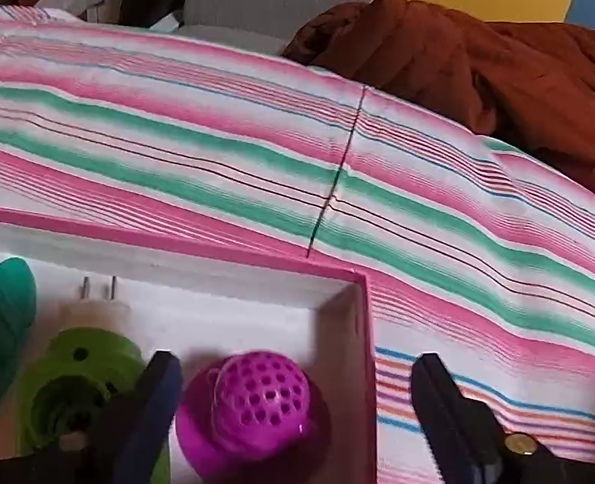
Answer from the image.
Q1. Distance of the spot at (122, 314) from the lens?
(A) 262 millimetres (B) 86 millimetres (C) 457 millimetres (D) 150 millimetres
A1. (D)

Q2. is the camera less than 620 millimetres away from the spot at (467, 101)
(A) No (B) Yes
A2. (B)

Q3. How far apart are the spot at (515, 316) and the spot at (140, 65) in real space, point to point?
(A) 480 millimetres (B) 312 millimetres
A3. (B)

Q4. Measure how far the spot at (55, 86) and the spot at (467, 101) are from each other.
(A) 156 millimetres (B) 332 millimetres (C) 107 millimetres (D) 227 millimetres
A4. (B)

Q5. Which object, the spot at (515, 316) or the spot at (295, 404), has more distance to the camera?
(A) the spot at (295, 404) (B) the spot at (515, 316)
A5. (B)

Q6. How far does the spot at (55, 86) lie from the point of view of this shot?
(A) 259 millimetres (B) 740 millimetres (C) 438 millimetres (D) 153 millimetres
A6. (A)

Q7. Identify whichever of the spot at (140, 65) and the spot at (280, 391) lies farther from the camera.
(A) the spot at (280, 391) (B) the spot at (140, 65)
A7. (B)

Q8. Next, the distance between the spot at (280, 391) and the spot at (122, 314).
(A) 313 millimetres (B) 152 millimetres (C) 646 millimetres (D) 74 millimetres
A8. (D)

